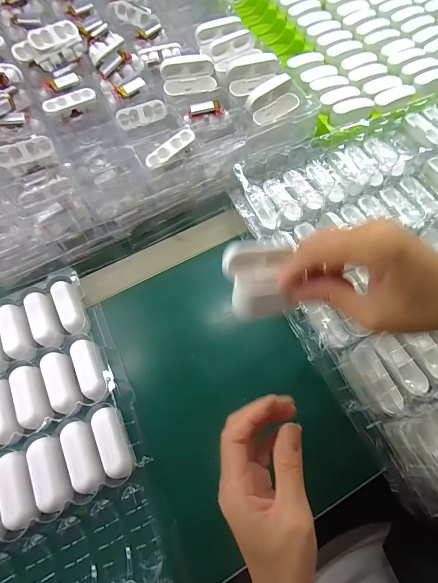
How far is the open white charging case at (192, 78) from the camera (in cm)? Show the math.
Edge pixels: (160, 72), (214, 72)
True size ≈ 6.6 cm
Size in the image = 214 − 160 = 54 px
Focal length ≈ 310 px
Distance from the camera = focal length × true size / size in the image = 310 × 6.6 / 54 = 37.9 cm
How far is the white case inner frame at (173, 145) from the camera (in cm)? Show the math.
Edge pixels: (147, 167), (193, 131)
True size ≈ 6.5 cm
Size in the image = √((193 − 147)² + (167 − 131)²) = 58 px
Distance from the camera = focal length × true size / size in the image = 310 × 6.5 / 58 = 34.7 cm
